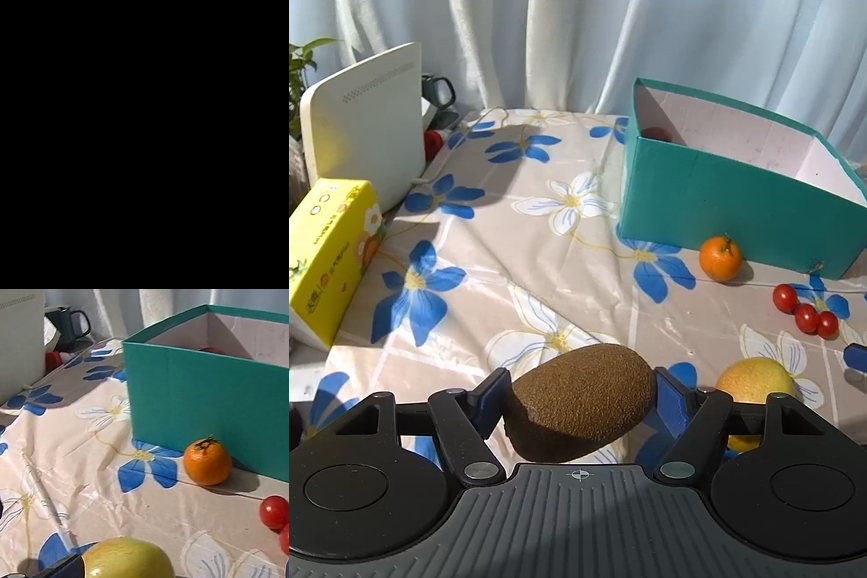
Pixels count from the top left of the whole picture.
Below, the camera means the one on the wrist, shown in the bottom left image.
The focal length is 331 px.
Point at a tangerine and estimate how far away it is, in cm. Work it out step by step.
Pixel: (208, 464)
Edges: (194, 441), (219, 484)
Apparent size = √((219 − 194)² + (484 − 441)²) = 50 px
Physical size ≈ 4.1 cm
Distance = focal length × physical size / apparent size = 331 × 4.1 / 50 = 27.1 cm
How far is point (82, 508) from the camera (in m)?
0.273
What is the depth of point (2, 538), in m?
0.246
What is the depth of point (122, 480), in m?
0.299
